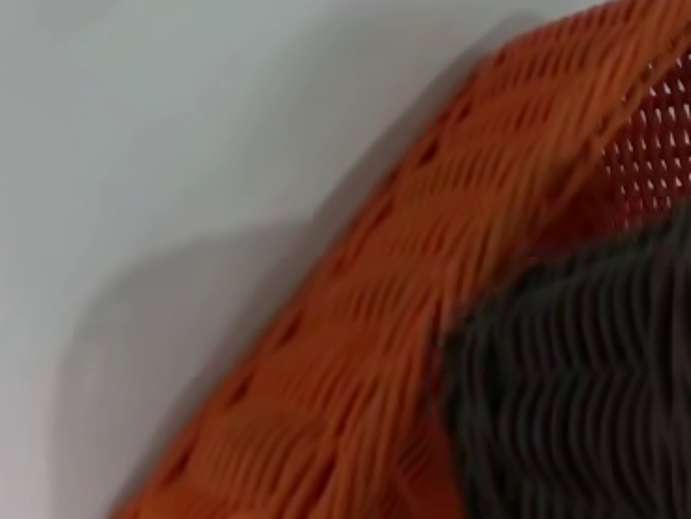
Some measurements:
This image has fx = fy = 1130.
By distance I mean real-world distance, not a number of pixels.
The distance from point (298, 111) to point (38, 143) is 8 centimeters.
A string stretched from point (171, 32) to point (248, 160) would measure 4 centimeters.
From the viewpoint of this photo, point (229, 72) is 29 centimeters away.
The estimated depth of point (298, 111) from the camera is 31 centimeters.
The range offset of point (646, 193) beyond point (38, 143) is 16 centimeters.
